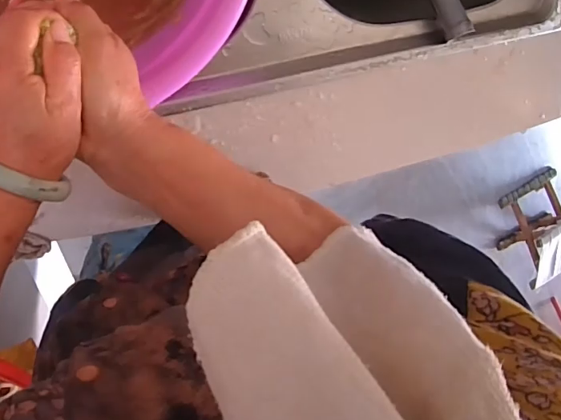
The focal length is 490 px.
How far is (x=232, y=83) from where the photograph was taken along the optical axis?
0.422 m

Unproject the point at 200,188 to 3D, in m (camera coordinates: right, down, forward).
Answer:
(-0.052, -0.014, 0.318)

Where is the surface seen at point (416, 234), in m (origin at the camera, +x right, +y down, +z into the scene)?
(0.086, 0.017, 0.301)

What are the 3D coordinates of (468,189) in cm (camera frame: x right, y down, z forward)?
(58.9, -3.9, 144.6)

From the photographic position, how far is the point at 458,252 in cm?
28.7

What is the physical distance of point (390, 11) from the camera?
1.720 ft

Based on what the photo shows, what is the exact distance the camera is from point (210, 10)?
0.384 m

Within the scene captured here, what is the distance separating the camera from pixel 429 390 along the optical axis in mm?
156

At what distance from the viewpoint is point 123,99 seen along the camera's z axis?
0.301 meters

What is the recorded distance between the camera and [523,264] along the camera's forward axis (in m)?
1.657

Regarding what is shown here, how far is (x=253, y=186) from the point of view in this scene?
1.083 feet

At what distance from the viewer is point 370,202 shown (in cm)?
138.1

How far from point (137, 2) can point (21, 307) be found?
0.479 metres
